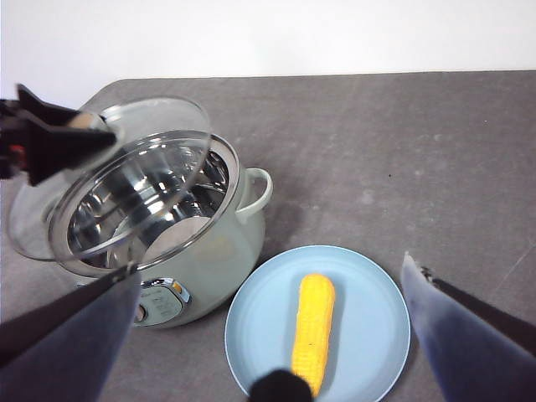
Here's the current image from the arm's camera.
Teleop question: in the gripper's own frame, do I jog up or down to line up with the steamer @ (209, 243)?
Down
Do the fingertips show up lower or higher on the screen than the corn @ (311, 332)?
Higher
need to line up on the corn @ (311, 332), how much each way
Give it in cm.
Right by 3.9 cm, down by 19.4 cm
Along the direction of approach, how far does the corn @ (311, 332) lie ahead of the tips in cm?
19.6 cm
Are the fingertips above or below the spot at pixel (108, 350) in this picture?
Above
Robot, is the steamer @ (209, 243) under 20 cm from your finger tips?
No
